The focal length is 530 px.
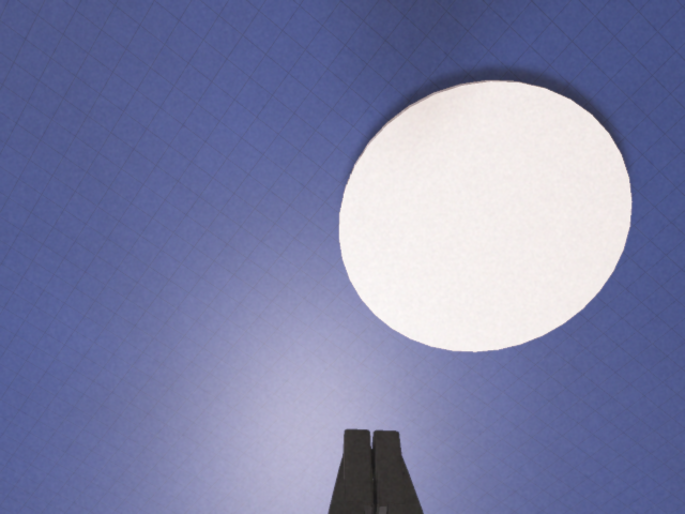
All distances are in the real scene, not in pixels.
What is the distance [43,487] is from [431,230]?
0.220 metres

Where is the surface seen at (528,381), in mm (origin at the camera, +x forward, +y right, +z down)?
(217, 76, 51)

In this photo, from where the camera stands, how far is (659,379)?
0.214 m

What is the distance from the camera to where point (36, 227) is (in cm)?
19.7

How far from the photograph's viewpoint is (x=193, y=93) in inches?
6.87

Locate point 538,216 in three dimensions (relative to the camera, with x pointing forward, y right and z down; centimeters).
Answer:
(18.3, 6.8, -1.4)

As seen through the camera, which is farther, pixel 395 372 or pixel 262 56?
pixel 395 372

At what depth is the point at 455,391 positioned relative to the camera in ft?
0.722

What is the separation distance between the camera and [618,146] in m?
0.176

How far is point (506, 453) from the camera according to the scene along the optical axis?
23.3 cm

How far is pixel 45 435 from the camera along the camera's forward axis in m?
0.239

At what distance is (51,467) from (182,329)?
4.12 inches

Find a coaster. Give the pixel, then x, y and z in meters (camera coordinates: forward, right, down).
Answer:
[485, 215], at (0.184, 0.049, -0.014)

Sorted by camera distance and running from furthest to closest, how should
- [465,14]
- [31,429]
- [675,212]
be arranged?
1. [31,429]
2. [675,212]
3. [465,14]

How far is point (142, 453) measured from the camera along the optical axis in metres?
0.241

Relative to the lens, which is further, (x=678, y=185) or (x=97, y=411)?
(x=97, y=411)

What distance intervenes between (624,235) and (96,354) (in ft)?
0.682

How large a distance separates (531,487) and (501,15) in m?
0.198
